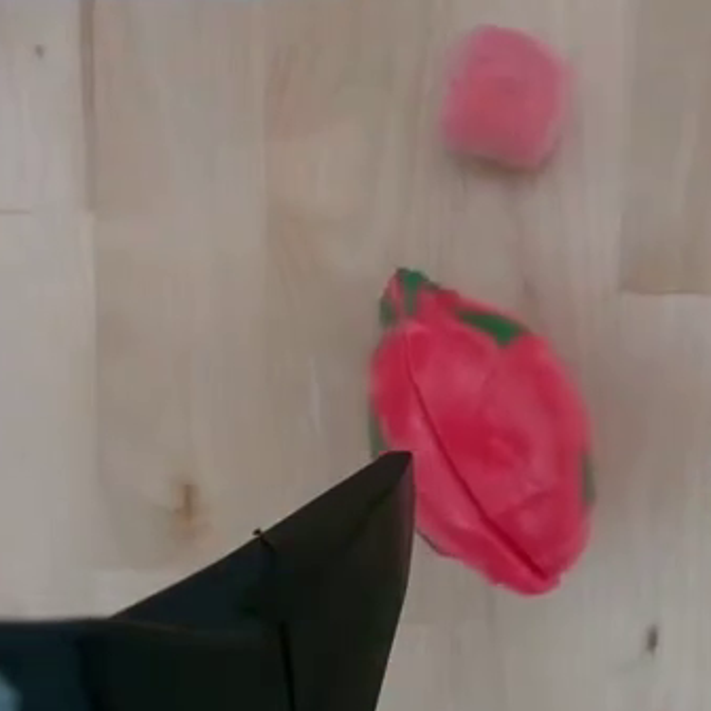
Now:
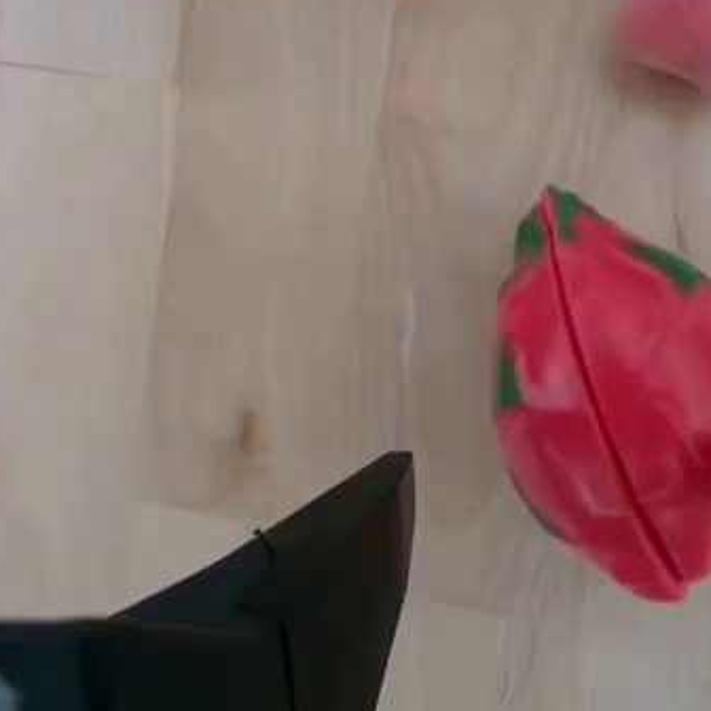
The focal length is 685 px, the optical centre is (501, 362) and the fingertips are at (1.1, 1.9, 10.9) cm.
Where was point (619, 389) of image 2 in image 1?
[460, 432]
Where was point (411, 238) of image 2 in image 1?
[306, 317]
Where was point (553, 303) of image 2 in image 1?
[402, 370]
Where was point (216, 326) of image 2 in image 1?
[150, 414]
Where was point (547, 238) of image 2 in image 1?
[395, 314]
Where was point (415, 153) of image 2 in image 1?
[300, 244]
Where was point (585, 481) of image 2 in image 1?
[449, 505]
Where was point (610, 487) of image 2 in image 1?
[466, 508]
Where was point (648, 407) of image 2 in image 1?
[487, 444]
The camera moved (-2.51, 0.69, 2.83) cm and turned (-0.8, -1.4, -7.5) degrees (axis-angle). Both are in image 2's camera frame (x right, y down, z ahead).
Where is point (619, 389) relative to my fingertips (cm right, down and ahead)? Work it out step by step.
Same point in image 1: (460, 432)
Lens distortion: small
Corrected for the turn = (460, 432) rotated by (0.8, 1.4, 7.5) degrees = (469, 417)
Parallax in x = 469 - 619 = -150 px
Pixels from centre = 469 - 501 = -32 px
Depth = (focal length * move right - pixels from centre * move ahead) / parallax = (685 * (-2.51) - (-32) * 2.83) / (-150) = (-1719.35 - (-90.56)) / (-150) = -1628.79 / (-150) = 10.9 cm
Right of the camera = (x - centre x) * depth / focal length = (619 - 501) * 10.9 / 685 = 1.9 cm
Down from the camera = (y - centre y) * depth / focal length = (389 - 362) * 10.9 / 685 = 0.4 cm
Offset = (right, down, depth) - fingertips = (1.9, 0.4, 10.9) - (1.1, 1.9, 10.9) = (0.8, -1.5, 0.0) cm
Between the fingers? maybe
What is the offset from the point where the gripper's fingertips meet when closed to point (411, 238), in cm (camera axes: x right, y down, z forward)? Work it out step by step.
Same point in image 1: (306, 317)
Lens distortion: small
Corrected for the turn = (306, 317) rotated by (0.8, 1.4, 7.5) degrees = (332, 284)
Parallax in x = 332 - 411 = -79 px
Pixels from centre = 332 - 501 = -169 px
Depth = (focal length * move right - pixels from centre * move ahead) / parallax = (685 * (-2.51) - (-169) * 2.83) / (-79) = (-1719.35 - (-478.27)) / (-79) = -1241.08 / (-79) = 15.7 cm
Right of the camera = (x - centre x) * depth / focal length = (411 - 501) * 15.7 / 685 = -2.1 cm
Down from the camera = (y - centre y) * depth / focal length = (238 - 362) * 15.7 / 685 = -2.8 cm
Offset = (right, down, depth) - fingertips = (-2.1, -2.8, 15.7) - (1.1, 1.9, 10.9) = (-3.2, -4.7, 4.8) cm
Between the fingers? no
